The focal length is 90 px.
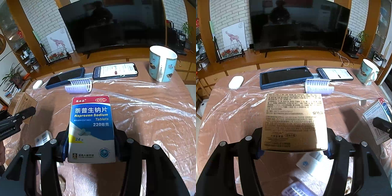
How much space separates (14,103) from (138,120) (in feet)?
0.898

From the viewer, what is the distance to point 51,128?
21.5cm

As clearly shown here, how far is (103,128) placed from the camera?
8.8 centimetres

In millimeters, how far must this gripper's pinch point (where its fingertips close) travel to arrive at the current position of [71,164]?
106

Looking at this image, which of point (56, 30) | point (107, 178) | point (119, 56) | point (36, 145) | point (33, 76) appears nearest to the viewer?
point (107, 178)

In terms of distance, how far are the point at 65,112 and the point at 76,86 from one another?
0.248 ft

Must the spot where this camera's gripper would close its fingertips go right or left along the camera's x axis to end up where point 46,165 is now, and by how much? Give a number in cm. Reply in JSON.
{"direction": "left", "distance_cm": 2.6}

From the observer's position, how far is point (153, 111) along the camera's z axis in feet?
0.587

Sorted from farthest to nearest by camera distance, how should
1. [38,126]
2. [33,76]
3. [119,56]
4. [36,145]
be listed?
[33,76] > [119,56] > [38,126] > [36,145]

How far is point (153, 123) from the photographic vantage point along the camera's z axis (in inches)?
6.42

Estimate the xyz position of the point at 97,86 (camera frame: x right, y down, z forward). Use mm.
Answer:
(-2, -35, 271)

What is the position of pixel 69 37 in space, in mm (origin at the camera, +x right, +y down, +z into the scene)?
(-468, -1038, 1296)

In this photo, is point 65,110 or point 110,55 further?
point 110,55

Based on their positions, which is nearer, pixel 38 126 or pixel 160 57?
pixel 160 57

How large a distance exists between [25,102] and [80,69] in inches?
9.11

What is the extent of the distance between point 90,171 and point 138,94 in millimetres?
206

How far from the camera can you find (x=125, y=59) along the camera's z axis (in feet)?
3.283

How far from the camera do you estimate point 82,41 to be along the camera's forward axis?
3.341ft

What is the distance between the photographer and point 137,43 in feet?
3.142

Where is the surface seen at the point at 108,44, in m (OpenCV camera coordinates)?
(0.147, -0.678, 1.043)

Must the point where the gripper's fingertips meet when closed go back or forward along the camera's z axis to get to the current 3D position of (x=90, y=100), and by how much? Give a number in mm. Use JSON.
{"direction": "back", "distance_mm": 20}

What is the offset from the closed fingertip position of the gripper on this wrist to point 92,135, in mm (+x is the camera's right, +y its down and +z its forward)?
(2, -6, -44)

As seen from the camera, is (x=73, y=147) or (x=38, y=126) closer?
(x=73, y=147)

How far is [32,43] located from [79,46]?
0.987 metres

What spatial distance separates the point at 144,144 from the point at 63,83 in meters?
0.300

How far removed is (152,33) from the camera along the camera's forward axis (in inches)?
31.34

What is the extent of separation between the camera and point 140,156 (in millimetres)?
54
